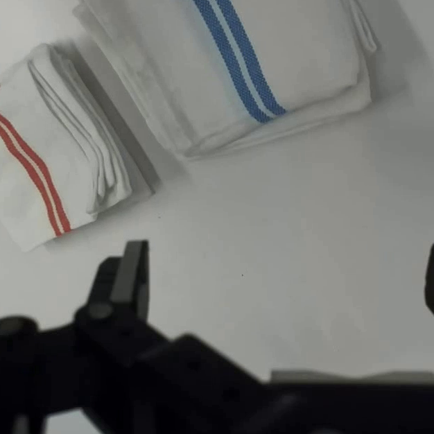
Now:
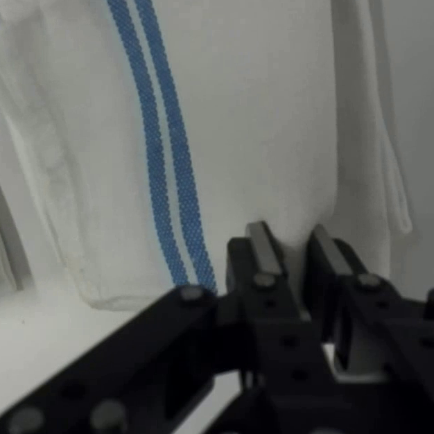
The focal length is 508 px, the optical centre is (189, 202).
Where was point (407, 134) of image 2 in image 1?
[407, 6]
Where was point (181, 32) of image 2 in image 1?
out of view
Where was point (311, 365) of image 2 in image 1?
on the gripper
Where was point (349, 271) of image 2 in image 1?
on the gripper
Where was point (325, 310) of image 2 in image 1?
on the gripper
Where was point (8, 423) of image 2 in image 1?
on the gripper
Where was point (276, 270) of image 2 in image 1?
on the gripper
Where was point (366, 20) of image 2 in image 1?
out of view
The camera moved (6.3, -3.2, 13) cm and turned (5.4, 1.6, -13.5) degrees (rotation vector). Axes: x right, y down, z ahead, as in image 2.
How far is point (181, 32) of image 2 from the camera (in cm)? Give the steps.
Match in image 1: out of view, so can't triangulate
Depth by eye ≈ 20.3 cm
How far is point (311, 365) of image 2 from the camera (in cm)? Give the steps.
Match in image 1: it moves with the camera, so can't triangulate
Depth by eye ≈ 9.2 cm
